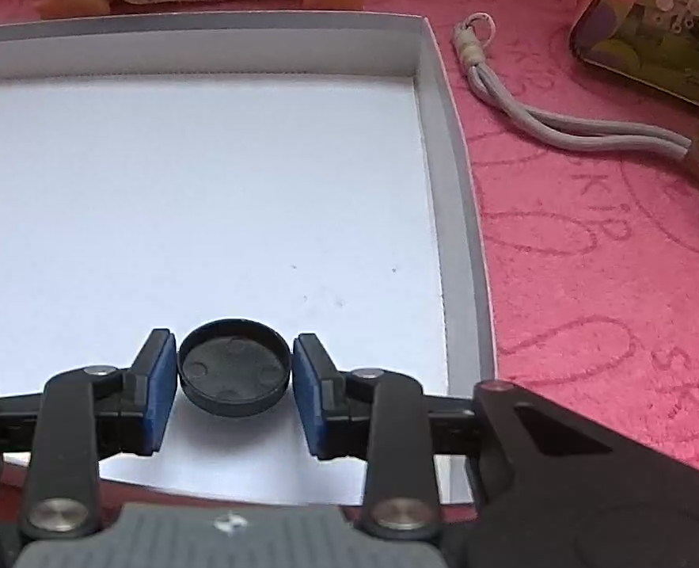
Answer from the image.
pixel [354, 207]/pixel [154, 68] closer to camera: pixel [354, 207]
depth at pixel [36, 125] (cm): 26
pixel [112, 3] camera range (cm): 34
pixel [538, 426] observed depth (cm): 9
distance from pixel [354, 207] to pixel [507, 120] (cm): 10
